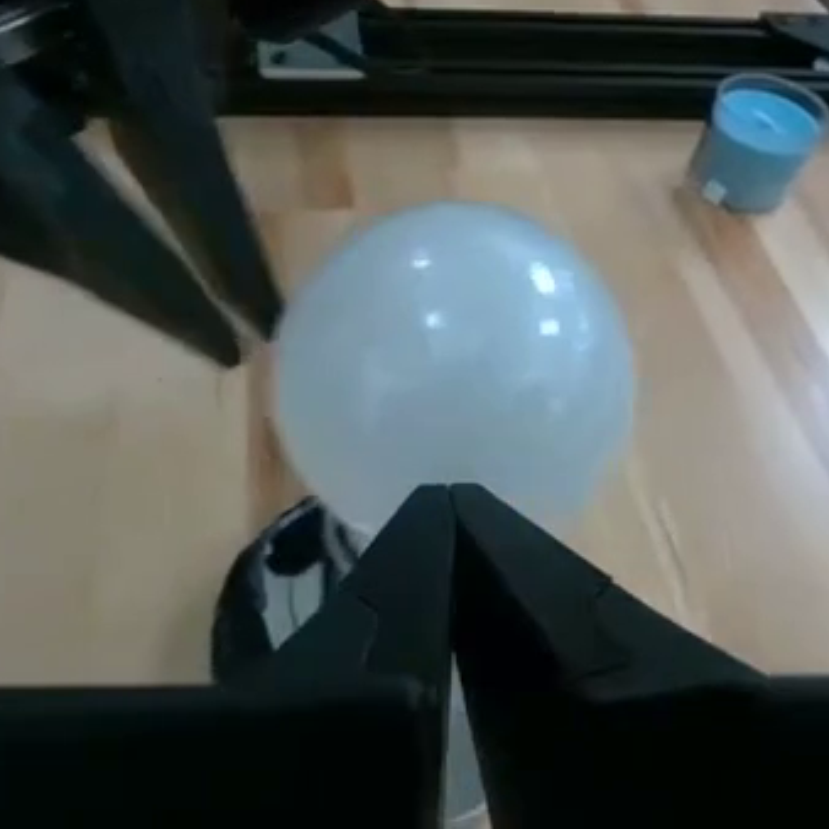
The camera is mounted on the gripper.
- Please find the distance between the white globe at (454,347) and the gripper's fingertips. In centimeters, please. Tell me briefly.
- About 2.4 cm straight-line.
